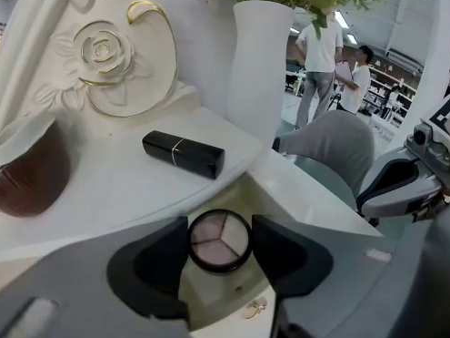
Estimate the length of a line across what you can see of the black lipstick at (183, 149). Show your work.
Physical size ≈ 2.4 cm
Edges: (178, 166), (187, 139)
Size in pixels = √((187 − 178)² + (166 − 139)²) = 28 px
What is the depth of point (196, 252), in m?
0.079
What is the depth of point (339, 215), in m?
0.165
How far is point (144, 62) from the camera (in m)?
0.134
